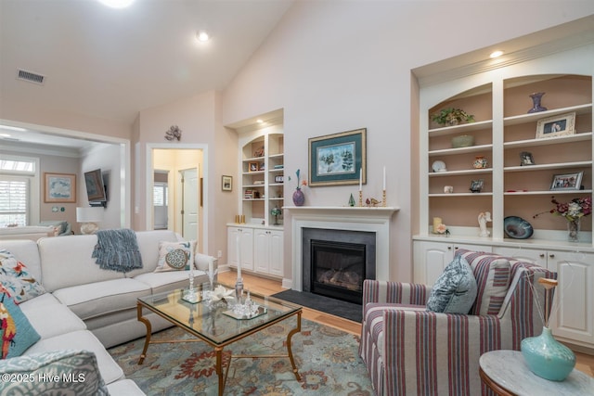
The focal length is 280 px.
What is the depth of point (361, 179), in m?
3.37
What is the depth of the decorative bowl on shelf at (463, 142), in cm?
304.5
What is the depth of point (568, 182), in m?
2.60
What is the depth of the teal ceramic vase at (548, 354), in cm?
114.4
